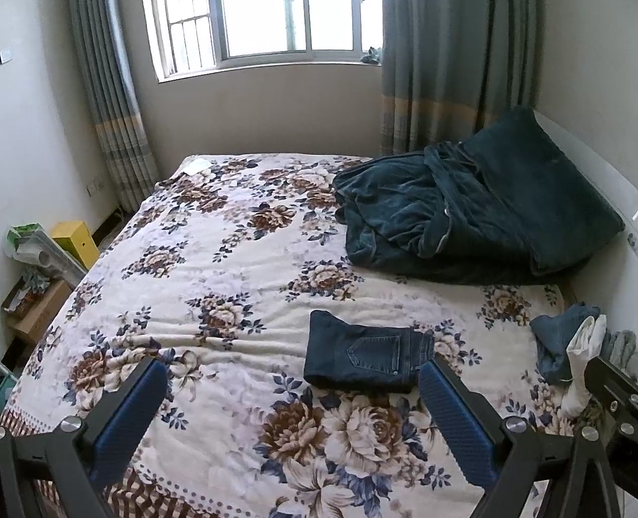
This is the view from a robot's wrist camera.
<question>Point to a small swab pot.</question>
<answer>I don't see the small swab pot anywhere in the frame.</answer>
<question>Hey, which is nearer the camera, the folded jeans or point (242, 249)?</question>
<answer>That would be the folded jeans.</answer>
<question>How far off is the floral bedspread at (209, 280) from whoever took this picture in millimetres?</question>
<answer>I'd estimate 1022 mm.</answer>
